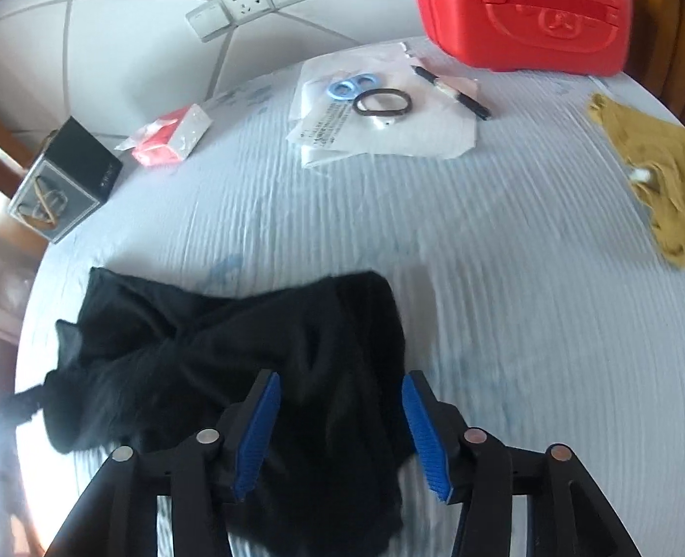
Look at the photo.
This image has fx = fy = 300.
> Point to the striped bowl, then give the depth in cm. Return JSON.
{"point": null, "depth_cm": null}
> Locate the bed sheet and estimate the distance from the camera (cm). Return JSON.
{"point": [519, 306], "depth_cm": 18.0}
